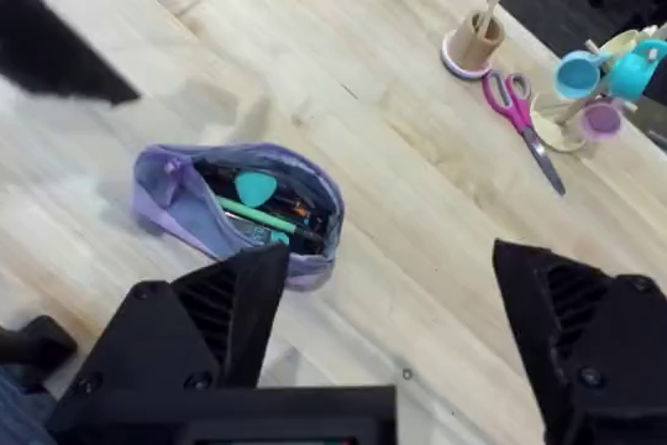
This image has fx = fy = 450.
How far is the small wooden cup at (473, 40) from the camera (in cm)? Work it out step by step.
Physical span: about 5.5 cm
Edges: (457, 29), (491, 52)
Span in pixels = sqrt((491 - 457)^2 + (52 - 29)^2) = 41 px
Depth = focal length * physical span / span in pixels = 450 * 5.5 / 41 = 60.4 cm
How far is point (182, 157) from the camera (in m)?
0.408
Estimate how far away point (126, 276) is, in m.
0.450
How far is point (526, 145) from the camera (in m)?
0.650
